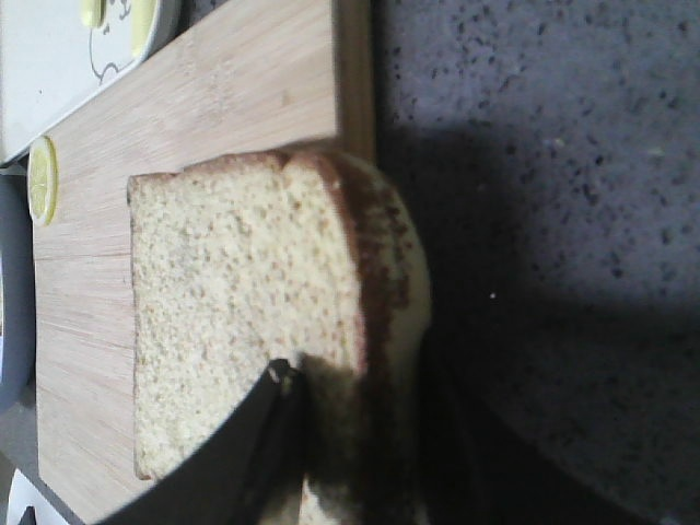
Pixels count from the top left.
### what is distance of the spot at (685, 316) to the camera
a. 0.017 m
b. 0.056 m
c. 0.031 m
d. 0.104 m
d

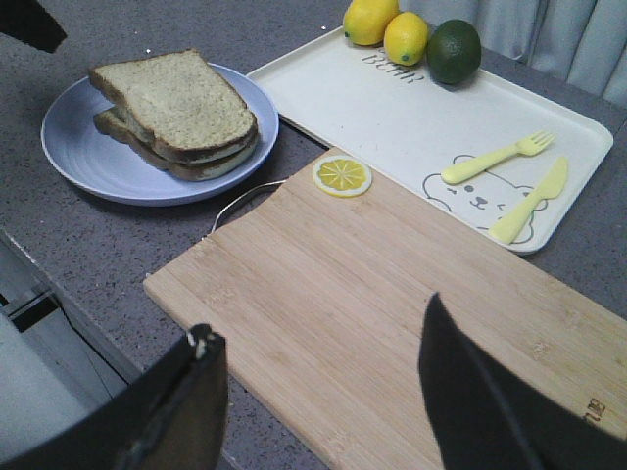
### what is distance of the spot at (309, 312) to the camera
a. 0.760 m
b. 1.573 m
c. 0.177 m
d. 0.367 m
d

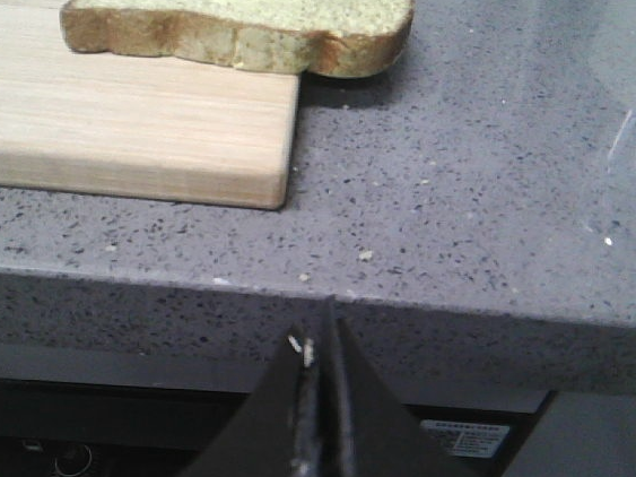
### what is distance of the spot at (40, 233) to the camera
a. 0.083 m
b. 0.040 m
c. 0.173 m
c

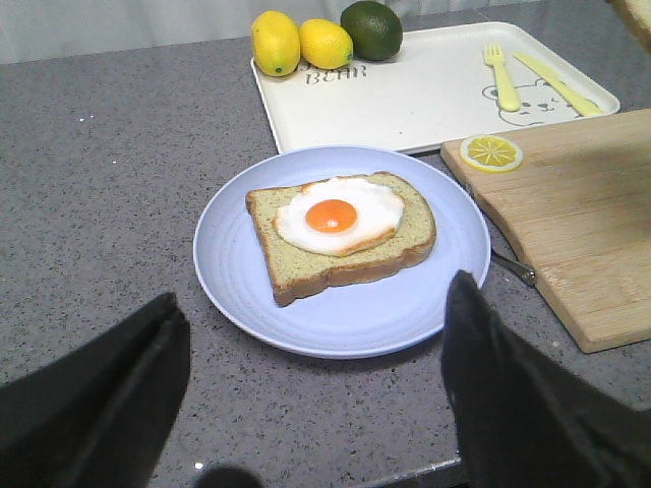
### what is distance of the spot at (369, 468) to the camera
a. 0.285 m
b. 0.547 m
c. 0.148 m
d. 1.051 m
a

